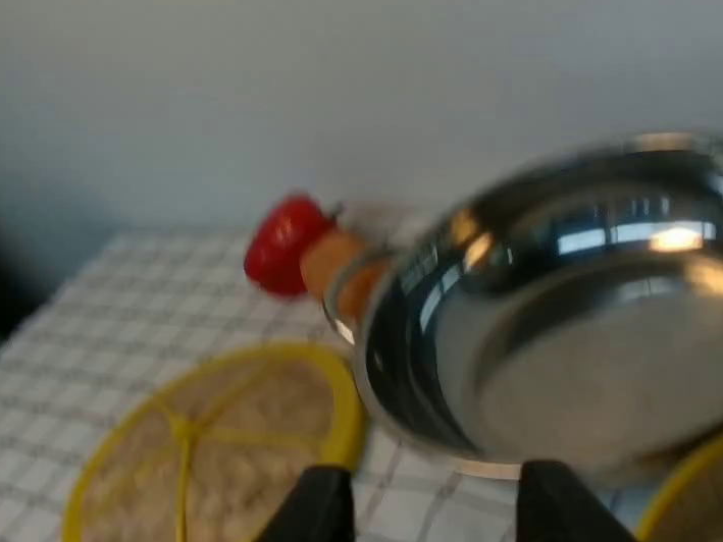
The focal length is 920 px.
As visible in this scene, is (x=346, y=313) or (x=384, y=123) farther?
(x=384, y=123)

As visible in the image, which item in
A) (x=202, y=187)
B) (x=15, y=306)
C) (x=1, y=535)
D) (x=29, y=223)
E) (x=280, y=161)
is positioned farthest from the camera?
(x=15, y=306)

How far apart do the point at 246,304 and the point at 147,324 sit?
109mm

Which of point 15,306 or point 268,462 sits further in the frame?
point 15,306

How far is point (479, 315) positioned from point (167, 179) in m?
0.398

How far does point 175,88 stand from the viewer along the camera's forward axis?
0.796 m

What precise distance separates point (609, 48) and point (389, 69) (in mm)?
165

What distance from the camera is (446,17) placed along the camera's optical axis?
62.3 cm

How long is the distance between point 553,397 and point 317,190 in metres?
0.335

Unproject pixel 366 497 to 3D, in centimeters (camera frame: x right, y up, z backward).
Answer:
(0.3, -13.6, -55.2)

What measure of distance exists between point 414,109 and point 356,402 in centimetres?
22.8

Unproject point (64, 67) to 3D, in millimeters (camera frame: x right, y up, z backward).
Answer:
(-266, 182, -850)

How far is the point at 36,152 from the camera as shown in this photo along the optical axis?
3.190 ft

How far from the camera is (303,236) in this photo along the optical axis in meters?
0.752

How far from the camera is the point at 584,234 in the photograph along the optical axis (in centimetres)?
60.4

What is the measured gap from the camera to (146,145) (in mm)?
873

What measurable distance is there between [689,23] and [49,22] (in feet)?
1.775

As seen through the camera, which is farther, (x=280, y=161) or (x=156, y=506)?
(x=280, y=161)

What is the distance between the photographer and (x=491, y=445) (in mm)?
533

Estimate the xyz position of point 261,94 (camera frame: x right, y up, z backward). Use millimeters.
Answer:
(-80, 142, -753)

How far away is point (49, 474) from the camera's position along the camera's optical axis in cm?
72.8

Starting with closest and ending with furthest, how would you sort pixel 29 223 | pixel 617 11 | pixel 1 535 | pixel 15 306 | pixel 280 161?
pixel 617 11 < pixel 1 535 < pixel 280 161 < pixel 29 223 < pixel 15 306

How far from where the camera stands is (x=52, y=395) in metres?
0.821
